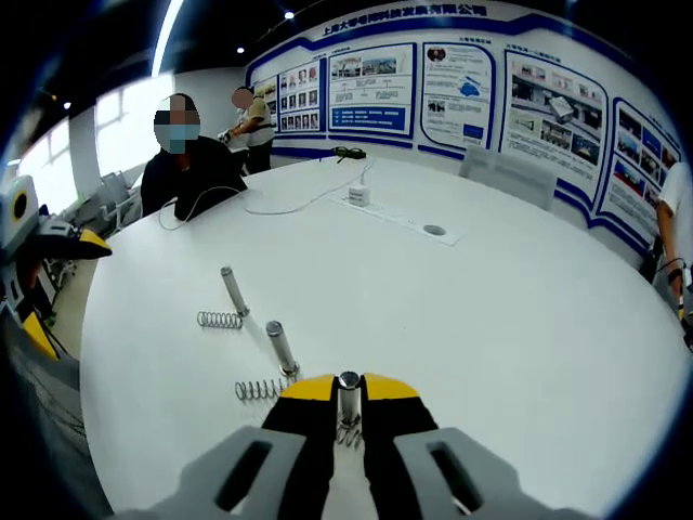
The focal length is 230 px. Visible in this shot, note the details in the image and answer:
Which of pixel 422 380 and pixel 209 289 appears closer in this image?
pixel 422 380

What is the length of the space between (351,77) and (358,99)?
31.3 centimetres

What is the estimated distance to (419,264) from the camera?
0.986ft

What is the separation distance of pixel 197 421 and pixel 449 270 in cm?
33.4

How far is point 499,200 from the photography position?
0.599 meters

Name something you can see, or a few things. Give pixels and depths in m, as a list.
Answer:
- table (260, 244): 0.337 m

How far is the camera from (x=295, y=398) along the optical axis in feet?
0.261

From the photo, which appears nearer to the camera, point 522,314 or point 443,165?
point 522,314

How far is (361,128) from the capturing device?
2253mm

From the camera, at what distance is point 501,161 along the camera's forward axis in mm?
704

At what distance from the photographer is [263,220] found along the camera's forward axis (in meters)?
0.411

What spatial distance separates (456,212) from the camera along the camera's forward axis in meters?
0.465

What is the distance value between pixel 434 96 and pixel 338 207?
6.414 feet

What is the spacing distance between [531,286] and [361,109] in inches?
101.74

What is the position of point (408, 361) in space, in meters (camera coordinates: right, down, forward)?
(0.051, 0.082, 0.183)

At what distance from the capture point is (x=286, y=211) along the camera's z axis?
0.437 m

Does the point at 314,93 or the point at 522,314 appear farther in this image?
the point at 314,93

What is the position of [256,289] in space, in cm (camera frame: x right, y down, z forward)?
(-11.2, 2.6, 25.3)
